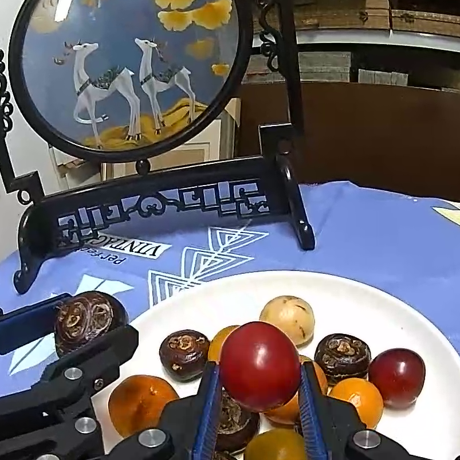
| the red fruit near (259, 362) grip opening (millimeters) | 26 |
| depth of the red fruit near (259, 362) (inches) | 4 |
